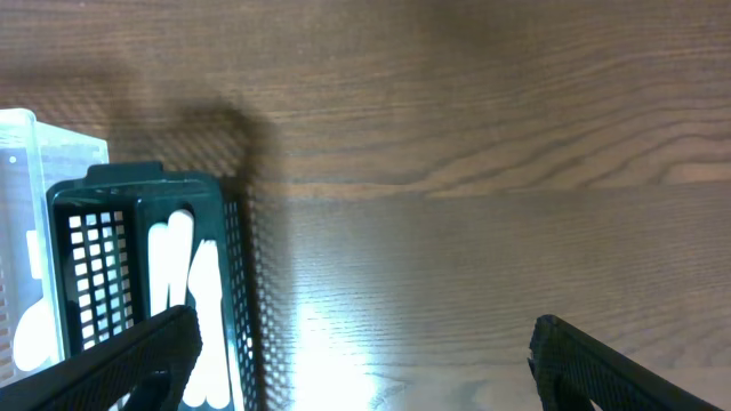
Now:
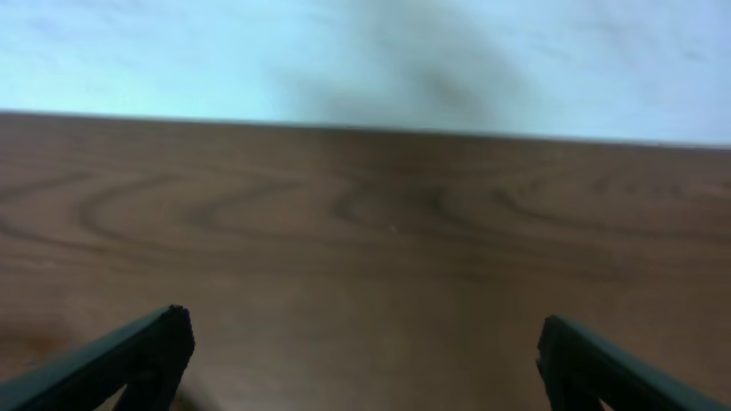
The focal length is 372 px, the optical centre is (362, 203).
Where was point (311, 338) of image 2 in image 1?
[345, 56]
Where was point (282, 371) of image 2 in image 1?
[322, 87]
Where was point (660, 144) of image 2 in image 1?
out of view
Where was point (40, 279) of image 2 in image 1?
[85, 22]
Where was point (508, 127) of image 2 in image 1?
out of view
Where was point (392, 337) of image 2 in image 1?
[422, 50]
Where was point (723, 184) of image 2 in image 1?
out of view
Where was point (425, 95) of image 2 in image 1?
out of view
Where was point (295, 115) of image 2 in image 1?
out of view
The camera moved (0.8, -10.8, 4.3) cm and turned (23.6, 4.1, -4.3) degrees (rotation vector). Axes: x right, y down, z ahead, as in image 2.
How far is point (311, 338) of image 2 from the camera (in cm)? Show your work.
Match in image 1: (345, 56)
Lens distortion: small
With the camera's turn undone = (345, 56) rotated by (-23.6, -4.1, 4.3) degrees = (325, 214)
Parallax in y = 214 - 338 = -124 px
Pixels from centre = 214 - 203 = 11 px
Depth = (focal length * move down - pixels from centre * move ahead) / parallax = (372 * (-10.8) - 11 * 4.3) / (-124) = (-4017.6 - 47.3) / (-124) = -4064.9 / (-124) = 32.8 cm
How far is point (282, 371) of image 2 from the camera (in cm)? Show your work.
Match in image 1: (322, 87)
Lens distortion: small
With the camera's turn undone = (322, 87) rotated by (-23.6, -4.1, 4.3) degrees = (300, 240)
Parallax in y = 240 - 371 = -131 px
Pixels from centre = 240 - 203 = 37 px
Depth = (focal length * move down - pixels from centre * move ahead) / parallax = (372 * (-10.8) - 37 * 4.3) / (-131) = (-4017.6 - 159.1) / (-131) = -4176.7 / (-131) = 31.9 cm
